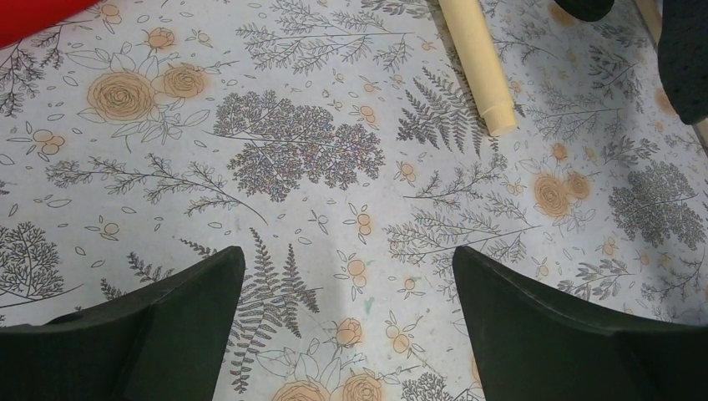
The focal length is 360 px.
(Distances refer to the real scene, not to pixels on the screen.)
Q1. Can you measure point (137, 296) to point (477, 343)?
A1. 4.1 inches.

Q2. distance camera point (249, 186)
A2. 9.8 inches.

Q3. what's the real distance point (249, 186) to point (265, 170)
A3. 0.7 inches.

